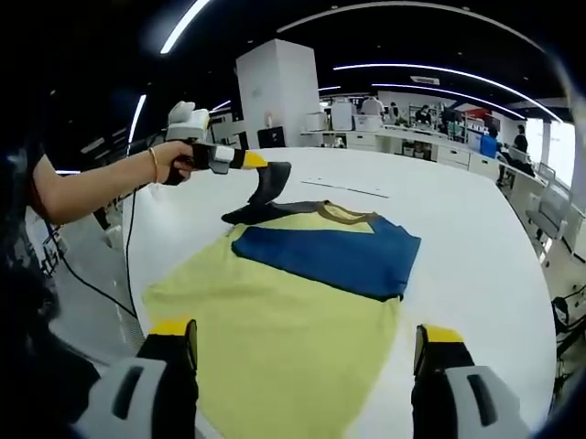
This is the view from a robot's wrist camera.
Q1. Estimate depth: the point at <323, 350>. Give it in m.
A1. 0.178 m

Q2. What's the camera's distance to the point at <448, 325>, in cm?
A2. 16.9 cm

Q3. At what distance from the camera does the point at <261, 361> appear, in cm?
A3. 17.2 cm

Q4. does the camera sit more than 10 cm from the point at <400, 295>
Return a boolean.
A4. true

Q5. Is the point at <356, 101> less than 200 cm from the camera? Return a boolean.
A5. false

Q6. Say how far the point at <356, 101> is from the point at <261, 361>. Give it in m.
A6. 5.256 m

